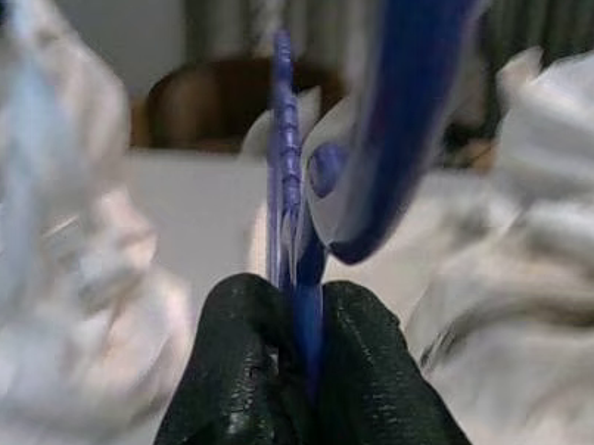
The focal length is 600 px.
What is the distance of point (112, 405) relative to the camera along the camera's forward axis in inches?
11.41

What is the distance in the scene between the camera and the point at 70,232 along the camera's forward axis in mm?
276

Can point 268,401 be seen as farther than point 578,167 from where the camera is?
No

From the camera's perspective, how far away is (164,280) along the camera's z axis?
331 mm

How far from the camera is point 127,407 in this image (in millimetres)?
297

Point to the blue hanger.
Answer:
(419, 74)

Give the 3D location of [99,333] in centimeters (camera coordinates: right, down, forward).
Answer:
(-9.7, 5.5, 28.5)

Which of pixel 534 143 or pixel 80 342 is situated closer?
pixel 80 342

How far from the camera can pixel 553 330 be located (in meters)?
0.251

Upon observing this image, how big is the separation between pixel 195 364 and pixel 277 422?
14mm

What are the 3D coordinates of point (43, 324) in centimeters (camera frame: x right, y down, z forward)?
(-12.1, 4.9, 27.3)

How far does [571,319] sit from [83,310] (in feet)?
0.721

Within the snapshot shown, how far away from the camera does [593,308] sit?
0.832 feet

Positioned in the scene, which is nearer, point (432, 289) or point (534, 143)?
point (432, 289)

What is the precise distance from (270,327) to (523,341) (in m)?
0.203

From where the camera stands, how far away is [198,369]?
6.8cm

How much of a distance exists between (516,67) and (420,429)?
388 mm

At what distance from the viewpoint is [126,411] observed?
0.297m
